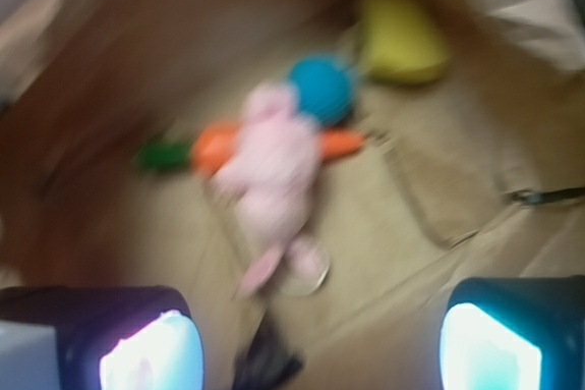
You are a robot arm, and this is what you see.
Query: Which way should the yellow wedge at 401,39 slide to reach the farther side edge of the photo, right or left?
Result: left
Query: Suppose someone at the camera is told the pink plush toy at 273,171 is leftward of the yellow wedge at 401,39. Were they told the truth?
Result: yes
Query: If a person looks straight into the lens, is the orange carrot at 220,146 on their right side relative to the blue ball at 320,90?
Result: yes
